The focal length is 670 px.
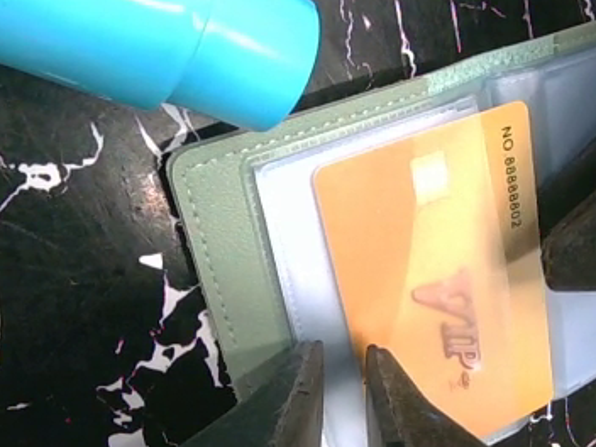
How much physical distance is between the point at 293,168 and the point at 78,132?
0.134 ft

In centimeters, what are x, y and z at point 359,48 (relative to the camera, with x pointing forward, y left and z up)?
(14.4, -1.3, 3.7)

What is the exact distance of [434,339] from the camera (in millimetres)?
156

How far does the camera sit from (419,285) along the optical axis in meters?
0.151

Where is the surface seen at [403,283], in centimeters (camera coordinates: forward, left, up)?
(15.0, -2.4, -1.4)

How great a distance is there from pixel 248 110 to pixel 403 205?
0.159ft

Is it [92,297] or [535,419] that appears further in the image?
[535,419]

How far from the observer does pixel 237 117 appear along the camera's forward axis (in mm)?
113

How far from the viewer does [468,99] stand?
15.0 cm

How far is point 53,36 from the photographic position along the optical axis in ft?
0.305

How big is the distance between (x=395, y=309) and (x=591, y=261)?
0.145 ft

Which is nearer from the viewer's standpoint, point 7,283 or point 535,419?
point 7,283

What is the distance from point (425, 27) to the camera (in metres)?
0.150

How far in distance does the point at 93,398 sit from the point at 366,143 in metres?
0.076

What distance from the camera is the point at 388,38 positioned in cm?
14.7

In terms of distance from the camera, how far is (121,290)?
13.1 cm

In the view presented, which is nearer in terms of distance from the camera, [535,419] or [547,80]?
[547,80]

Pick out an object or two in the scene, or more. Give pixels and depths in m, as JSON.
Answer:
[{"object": "credit cards", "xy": [439, 268], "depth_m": 0.152}]
